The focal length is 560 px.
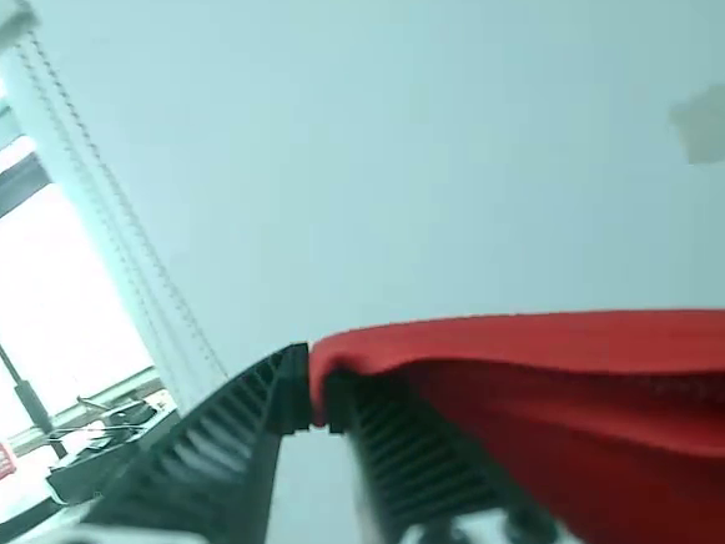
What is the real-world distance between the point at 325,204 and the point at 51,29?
32.7 cm

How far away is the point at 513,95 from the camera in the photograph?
19.83 inches

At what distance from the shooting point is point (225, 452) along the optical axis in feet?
0.311

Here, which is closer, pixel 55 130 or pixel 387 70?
pixel 387 70

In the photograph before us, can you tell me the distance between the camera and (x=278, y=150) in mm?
544

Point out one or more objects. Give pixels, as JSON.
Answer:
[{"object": "red shirt", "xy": [574, 389]}]

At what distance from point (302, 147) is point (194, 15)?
0.162 metres

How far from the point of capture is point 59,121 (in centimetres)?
57.0

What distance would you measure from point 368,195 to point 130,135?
0.250 meters

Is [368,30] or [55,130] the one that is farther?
[55,130]

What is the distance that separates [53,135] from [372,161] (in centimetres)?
33.3

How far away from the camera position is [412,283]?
548mm

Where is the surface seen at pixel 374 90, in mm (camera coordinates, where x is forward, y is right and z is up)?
(521, 12, 168)

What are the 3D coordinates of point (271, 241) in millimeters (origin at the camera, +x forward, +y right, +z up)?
(562, -92, 31)

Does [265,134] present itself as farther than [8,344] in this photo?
No

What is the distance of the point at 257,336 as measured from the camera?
1.907ft

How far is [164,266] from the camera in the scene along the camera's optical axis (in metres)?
0.583

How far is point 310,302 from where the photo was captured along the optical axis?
22.31 inches
